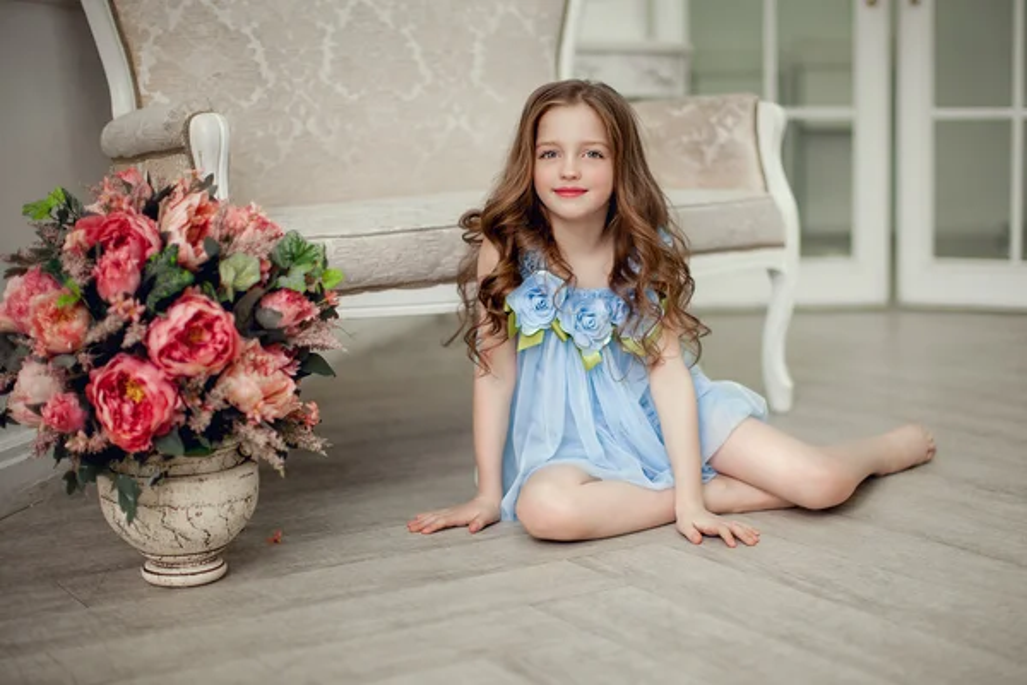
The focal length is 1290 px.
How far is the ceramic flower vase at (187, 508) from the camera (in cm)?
169.0
